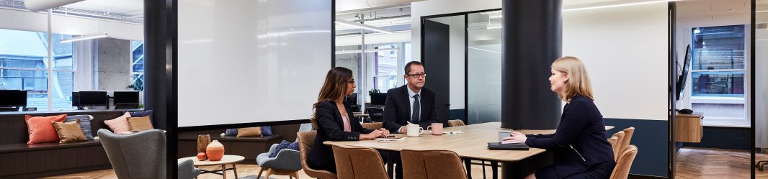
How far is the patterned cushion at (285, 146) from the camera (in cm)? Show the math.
Edge pixels: (268, 155), (298, 147)
True size ≈ 36.5 cm
Size in the image = √((298 - 268)² + (155 - 147)²) = 31 px
Focal length ≈ 540 px
Depth = focal length × true size / size in the image = 540 × 36.5 / 31 = 635.8 cm
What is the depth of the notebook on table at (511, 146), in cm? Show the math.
Edge pixels: (487, 145), (528, 146)
True size ≈ 24.3 cm
Size in the image = √((528 - 487)² + (146 - 145)²) = 41 px
Depth = focal length × true size / size in the image = 540 × 24.3 / 41 = 320.0 cm
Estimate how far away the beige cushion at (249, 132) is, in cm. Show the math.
Edge pixels: (237, 132), (261, 131)
True size ≈ 40.6 cm
Size in the image = √((261 - 237)² + (132 - 131)²) = 24 px
Depth = focal length × true size / size in the image = 540 × 40.6 / 24 = 913.5 cm
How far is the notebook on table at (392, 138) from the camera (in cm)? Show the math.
Edge pixels: (375, 139), (405, 137)
True size ≈ 21.1 cm
Size in the image = √((405 - 375)² + (139 - 137)²) = 30 px
Depth = focal length × true size / size in the image = 540 × 21.1 / 30 = 379.8 cm
